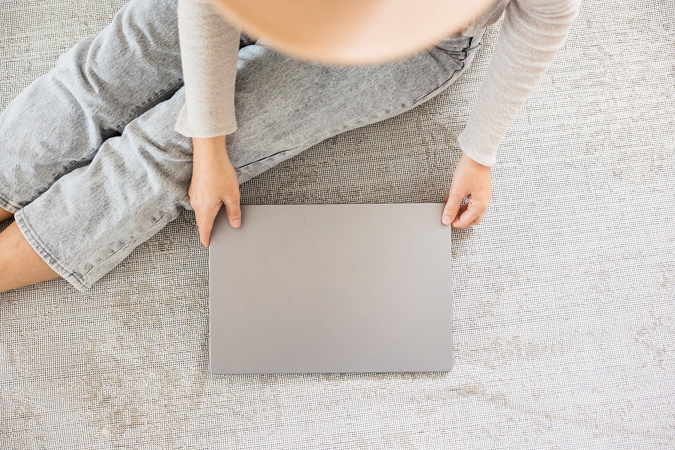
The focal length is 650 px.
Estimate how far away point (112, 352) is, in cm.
90.3
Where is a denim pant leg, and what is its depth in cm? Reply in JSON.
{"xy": [258, 142], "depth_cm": 84.9}
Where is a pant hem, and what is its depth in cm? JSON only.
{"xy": [46, 253], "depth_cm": 83.7}
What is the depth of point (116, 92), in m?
0.844
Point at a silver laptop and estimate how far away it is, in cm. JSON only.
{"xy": [330, 288], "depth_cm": 89.0}
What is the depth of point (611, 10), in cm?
99.2
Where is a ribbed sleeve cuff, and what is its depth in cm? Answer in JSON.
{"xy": [202, 126], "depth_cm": 75.0}
